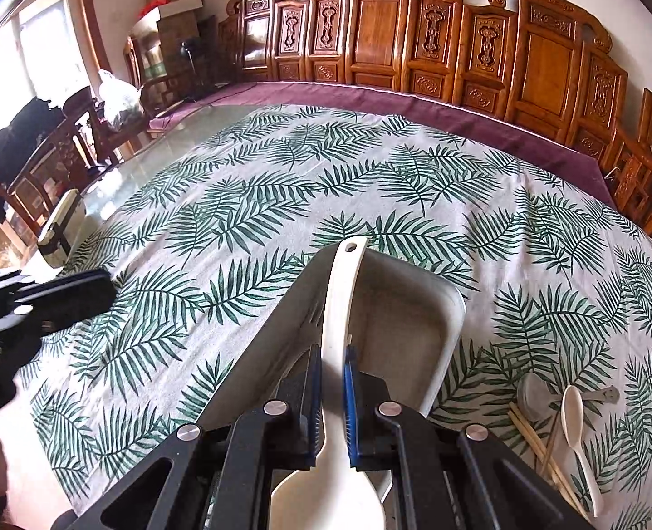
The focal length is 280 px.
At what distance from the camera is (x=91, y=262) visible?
335 mm

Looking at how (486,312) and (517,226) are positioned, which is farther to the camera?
(517,226)

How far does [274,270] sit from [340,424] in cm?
20.1

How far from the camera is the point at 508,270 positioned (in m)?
0.26

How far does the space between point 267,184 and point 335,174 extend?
0.10 meters

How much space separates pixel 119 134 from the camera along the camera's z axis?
116.2 cm

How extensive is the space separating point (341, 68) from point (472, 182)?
1059mm

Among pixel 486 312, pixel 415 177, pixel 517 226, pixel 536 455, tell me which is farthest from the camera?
pixel 415 177

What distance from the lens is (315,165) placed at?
1.322 feet

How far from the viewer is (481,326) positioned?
22.1 cm

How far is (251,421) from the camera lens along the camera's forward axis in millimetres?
68

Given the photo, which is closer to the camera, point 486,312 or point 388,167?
point 486,312

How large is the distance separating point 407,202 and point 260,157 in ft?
0.85

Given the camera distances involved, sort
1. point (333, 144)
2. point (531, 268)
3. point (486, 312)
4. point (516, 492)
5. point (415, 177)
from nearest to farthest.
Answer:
point (516, 492) → point (486, 312) → point (531, 268) → point (415, 177) → point (333, 144)

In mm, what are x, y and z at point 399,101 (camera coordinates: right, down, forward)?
(264, -601, 873)

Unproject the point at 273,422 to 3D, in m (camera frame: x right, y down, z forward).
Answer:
(-0.015, 0.044, 0.069)

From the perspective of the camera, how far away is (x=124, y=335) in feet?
0.81

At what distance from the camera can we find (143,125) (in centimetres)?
122.8

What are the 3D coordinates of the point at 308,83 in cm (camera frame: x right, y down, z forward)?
(-8.7, -86.5, 112.5)

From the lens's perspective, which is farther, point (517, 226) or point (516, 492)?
point (517, 226)

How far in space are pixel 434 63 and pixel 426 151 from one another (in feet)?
2.59

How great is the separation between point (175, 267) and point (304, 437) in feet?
0.97

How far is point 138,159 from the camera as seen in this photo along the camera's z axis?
0.56 metres
